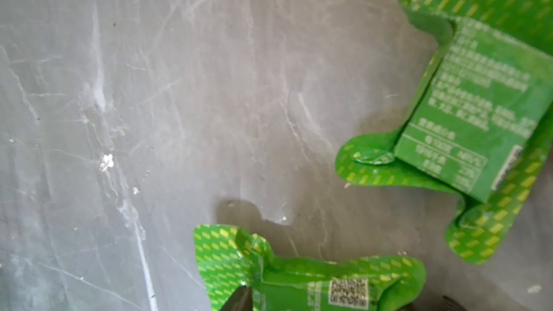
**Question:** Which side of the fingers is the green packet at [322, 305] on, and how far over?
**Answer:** right 0.3 cm

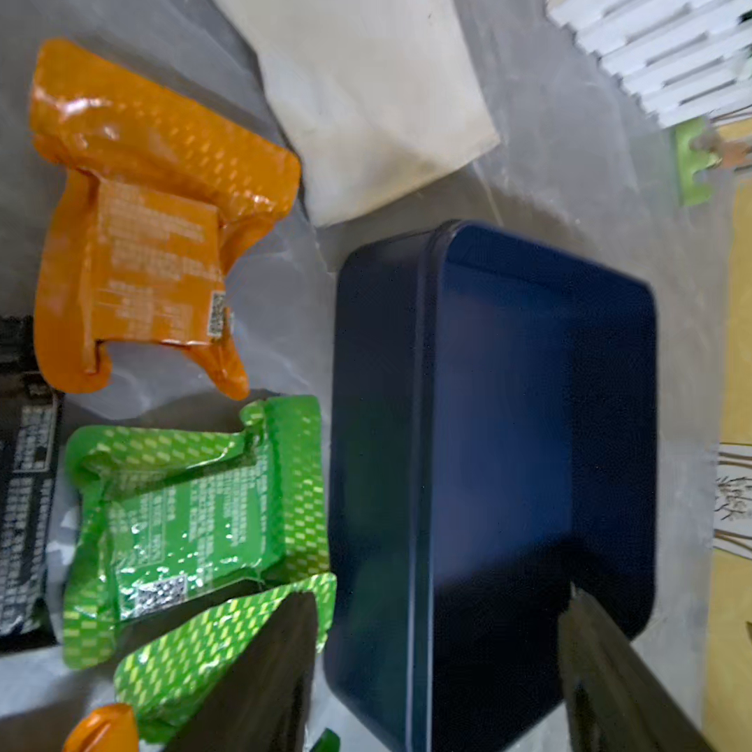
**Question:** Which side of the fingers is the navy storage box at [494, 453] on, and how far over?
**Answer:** right 3.6 cm

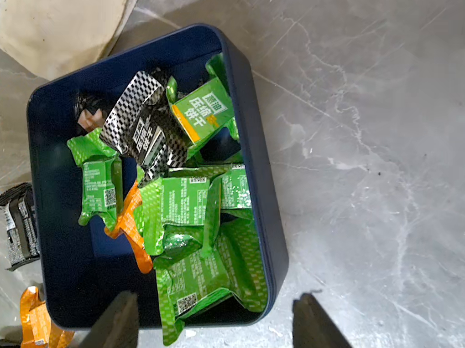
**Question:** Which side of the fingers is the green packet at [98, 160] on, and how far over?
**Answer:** left 10.4 cm

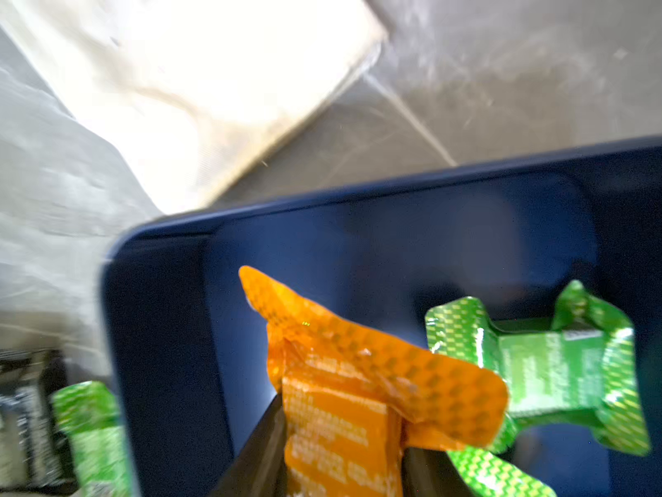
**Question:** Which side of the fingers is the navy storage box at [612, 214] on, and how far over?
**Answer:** right 11.5 cm

